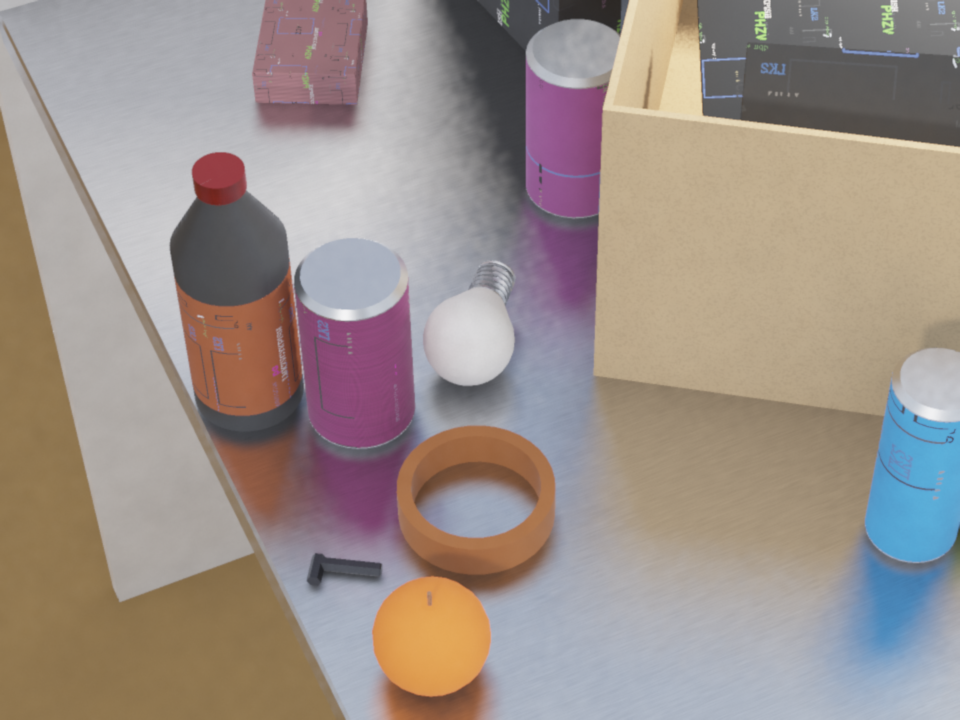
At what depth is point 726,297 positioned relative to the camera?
51.09 inches

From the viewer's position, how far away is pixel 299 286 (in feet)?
4.133

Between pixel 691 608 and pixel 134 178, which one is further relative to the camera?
pixel 134 178

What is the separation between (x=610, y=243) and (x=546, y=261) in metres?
0.159

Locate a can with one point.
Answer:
(567, 114)

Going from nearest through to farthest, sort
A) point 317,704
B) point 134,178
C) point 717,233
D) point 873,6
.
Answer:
point 717,233
point 873,6
point 134,178
point 317,704

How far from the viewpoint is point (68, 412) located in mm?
2329

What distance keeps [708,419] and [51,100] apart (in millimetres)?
536

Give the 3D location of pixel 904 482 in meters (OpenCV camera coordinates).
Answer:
(0.235, 0.068, 1.219)

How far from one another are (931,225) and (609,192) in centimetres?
18.1

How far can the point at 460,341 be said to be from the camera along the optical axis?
1.328m

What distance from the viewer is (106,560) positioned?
2.197m

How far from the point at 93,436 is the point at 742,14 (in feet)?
2.753

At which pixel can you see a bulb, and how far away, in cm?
(473, 329), 132.8 cm

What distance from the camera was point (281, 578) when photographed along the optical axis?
4.170ft

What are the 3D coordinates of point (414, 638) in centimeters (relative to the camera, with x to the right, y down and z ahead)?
(-3.5, 14.9, 117.5)

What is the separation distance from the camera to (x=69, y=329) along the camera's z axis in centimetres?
187.6

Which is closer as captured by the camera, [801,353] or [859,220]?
[859,220]

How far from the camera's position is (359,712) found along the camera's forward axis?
1.209 metres
